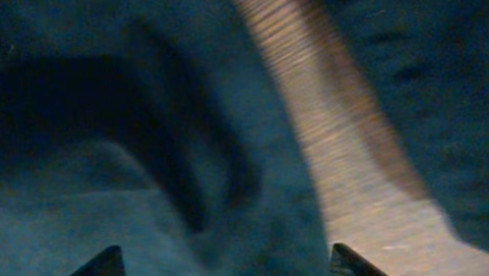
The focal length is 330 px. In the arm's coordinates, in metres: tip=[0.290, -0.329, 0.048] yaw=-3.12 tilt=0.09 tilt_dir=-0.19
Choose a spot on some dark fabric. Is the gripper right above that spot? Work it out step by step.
Dark fabric: pixel (99, 133)
Going straight down, the gripper lands at: (237, 172)
Error right in the image ~ -0.057 m
Error up in the image ~ 0.017 m
Image right, in the arm's axes = (cos(yaw), sin(yaw)) = (cos(-3.12), sin(-3.12)) = (-1.000, -0.022)
Image up, in the arm's axes = (-sin(yaw), cos(yaw)) = (0.022, -1.000)
Move = error right * image right + error up * image up = -0.057 * (-1.000, -0.022) + 0.017 * (0.022, -1.000) = (0.057, -0.016) m
New position = tip + move = (0.290, -0.329) + (0.057, -0.016) = (0.347, -0.345) m
Length of the move = sqrt(0.057**2 + (-0.016)**2) = 0.059 m
Lined up (within 0.02 m)? 0.059 >= 0.02, so no
